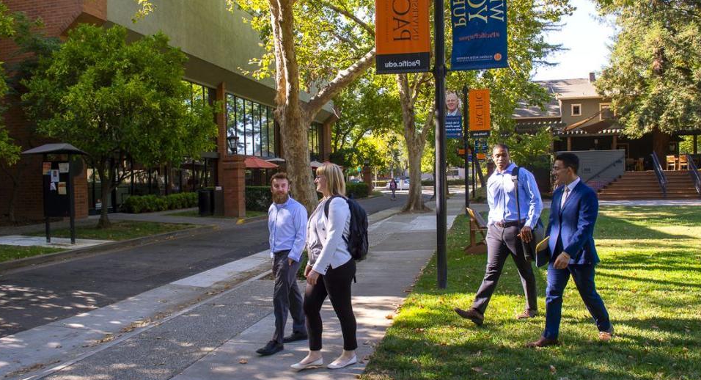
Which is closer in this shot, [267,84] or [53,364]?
[53,364]

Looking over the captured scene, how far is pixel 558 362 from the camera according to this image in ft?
15.0

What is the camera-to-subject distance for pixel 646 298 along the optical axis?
6.73m

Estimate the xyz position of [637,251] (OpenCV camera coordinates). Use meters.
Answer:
(5.39, 1.16, 10.76)

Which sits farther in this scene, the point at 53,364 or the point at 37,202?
the point at 37,202

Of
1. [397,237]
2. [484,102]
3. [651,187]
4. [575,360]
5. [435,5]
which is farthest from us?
[651,187]

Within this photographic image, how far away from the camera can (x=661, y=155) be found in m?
37.4

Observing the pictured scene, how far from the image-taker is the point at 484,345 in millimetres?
5127

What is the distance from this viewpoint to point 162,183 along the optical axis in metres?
27.4

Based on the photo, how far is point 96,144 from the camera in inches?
620

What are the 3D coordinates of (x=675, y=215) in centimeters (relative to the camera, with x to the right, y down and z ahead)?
(1108, 86, 1948)

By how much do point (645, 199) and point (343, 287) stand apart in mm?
29201

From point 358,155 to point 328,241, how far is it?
42486mm

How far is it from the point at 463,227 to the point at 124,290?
1100cm

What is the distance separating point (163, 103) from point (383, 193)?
39708mm

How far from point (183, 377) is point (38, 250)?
927 centimetres

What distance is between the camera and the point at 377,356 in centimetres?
494

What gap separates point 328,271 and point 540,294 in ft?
12.6

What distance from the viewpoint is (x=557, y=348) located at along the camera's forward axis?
493cm

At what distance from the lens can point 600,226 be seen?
1630 cm

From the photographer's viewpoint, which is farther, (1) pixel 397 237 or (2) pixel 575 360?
(1) pixel 397 237

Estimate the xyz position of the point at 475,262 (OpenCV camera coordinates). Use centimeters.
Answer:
(218, 127, 1007)

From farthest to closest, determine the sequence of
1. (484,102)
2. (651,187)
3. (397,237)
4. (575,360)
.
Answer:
(651,187) > (484,102) > (397,237) > (575,360)
